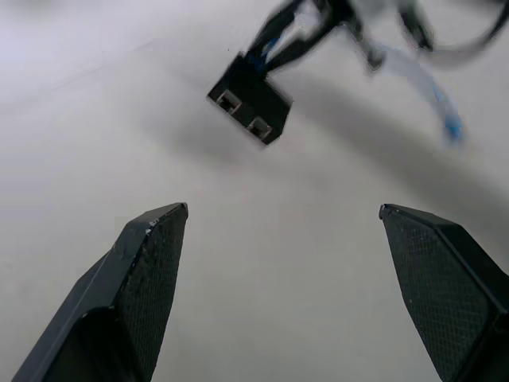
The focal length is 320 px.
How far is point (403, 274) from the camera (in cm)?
8.7
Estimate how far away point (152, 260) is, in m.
0.071
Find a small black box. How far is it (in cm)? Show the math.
Position in the image: (242, 93)
Endpoints: (223, 75), (283, 124)
Apparent size = sqrt((283 - 223)^2 + (124 - 75)^2) = 77 px
Real size ≈ 5.3 cm
Distance from the camera = focal length * real size / apparent size = 320 * 5.3 / 77 = 22.0 cm
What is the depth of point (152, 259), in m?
0.071
